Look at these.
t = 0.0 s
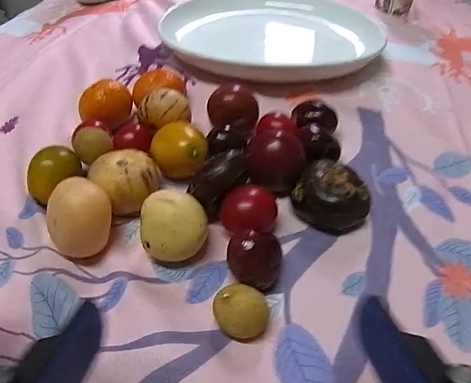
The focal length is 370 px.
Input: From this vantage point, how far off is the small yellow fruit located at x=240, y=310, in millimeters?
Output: 159 mm.
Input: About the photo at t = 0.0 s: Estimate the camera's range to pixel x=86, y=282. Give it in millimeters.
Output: 187 mm.
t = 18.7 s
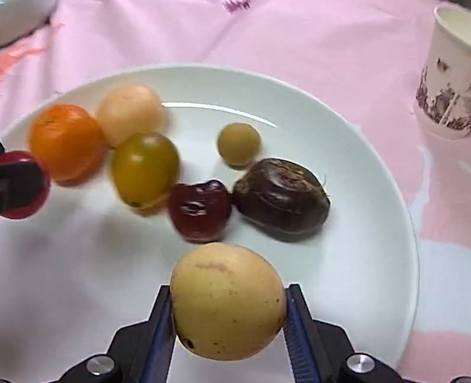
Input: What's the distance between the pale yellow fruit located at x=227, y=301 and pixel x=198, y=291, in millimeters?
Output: 9 mm.
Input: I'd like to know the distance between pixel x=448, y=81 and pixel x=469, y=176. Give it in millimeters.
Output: 66 mm.
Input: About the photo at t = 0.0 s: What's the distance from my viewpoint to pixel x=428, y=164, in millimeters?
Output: 254 mm.
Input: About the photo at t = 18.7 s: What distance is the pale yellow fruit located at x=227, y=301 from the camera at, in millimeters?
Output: 97 mm.
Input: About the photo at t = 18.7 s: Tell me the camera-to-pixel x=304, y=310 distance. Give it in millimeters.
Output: 99 mm.
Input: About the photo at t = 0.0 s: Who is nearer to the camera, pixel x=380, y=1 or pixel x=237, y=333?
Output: Pixel x=237, y=333.
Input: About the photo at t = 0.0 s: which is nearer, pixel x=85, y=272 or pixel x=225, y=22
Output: Pixel x=85, y=272.
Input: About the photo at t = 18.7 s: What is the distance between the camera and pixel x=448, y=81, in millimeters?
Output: 210 mm.
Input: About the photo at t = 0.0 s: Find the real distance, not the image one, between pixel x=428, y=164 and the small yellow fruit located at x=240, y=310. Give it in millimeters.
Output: 190 mm.
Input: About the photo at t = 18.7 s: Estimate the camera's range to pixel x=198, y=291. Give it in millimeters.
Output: 100 mm.
